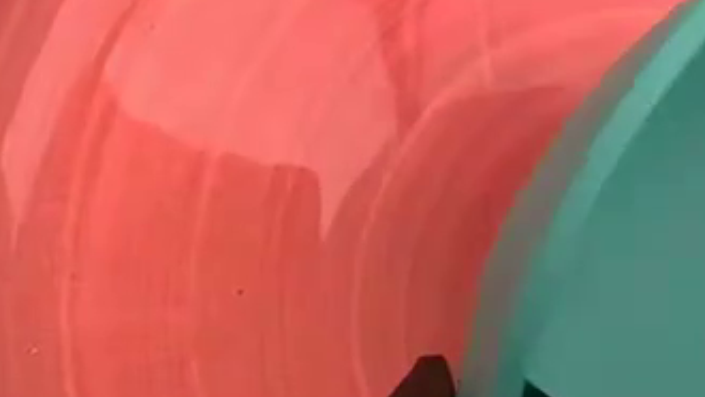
- Estimate the camera's range to the surface at (50, 340). Report lengths in centimeters. No need to be exact. Spell it out.
- eleven centimetres
- Estimate the camera's range to the surface at (69, 276). Report lengths in centimeters. No need to be exact. Spell it out.
- eleven centimetres
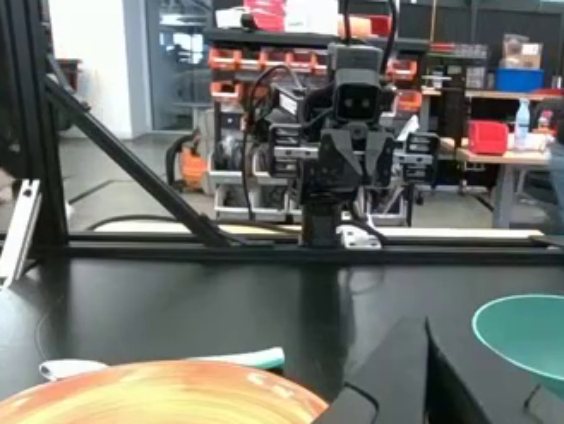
- Estimate the camera's range to the surface at (530, 150). Report lengths in centimeters. No need to be exact. Spell it out.
- two hundred seven centimetres
- Estimate the camera's range to the surface at (400, 282). Report lengths in centimeters. No need to be exact. Spell it out.
- sixty-six centimetres
